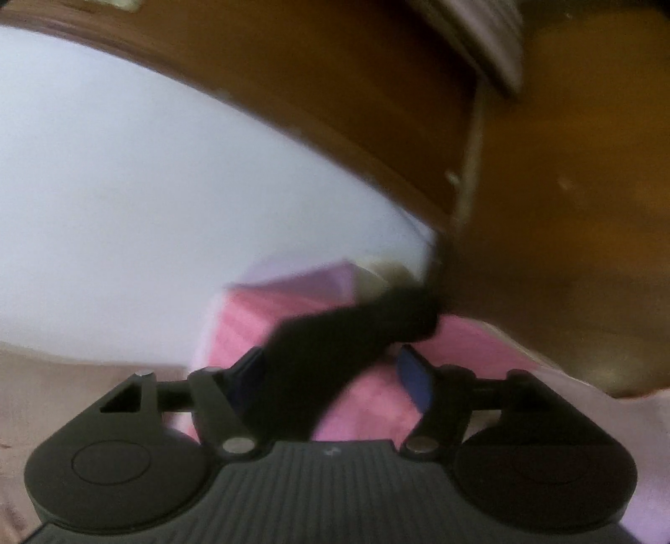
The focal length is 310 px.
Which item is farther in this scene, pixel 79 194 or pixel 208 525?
pixel 79 194

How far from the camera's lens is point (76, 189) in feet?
0.947

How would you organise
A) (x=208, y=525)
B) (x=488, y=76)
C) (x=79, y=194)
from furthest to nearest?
(x=488, y=76) → (x=79, y=194) → (x=208, y=525)

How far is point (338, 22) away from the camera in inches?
17.76

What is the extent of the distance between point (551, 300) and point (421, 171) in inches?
15.73

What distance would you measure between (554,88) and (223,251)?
0.887m

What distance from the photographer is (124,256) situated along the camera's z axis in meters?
0.348

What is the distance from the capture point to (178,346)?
412 mm

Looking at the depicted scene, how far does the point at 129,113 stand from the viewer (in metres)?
0.310

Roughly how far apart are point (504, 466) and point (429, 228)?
71.7cm

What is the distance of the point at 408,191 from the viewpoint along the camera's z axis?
25.34 inches

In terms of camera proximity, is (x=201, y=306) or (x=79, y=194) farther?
(x=201, y=306)

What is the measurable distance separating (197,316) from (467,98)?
0.869 meters

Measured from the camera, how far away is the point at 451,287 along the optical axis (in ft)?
2.504

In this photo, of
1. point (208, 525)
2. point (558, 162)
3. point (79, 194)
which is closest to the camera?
point (208, 525)

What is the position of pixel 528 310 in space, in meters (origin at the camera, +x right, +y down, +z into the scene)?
(0.403, 0.053, 0.587)

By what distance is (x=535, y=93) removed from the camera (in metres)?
0.621

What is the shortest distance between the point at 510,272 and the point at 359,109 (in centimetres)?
47.3

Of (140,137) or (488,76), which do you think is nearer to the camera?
(140,137)

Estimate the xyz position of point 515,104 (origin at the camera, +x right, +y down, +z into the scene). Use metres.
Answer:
(0.492, -0.504, 0.677)

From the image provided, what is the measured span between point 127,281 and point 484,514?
0.443m

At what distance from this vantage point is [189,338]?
1.385 ft

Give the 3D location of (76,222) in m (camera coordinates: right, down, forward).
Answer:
(-0.338, -0.080, 0.297)
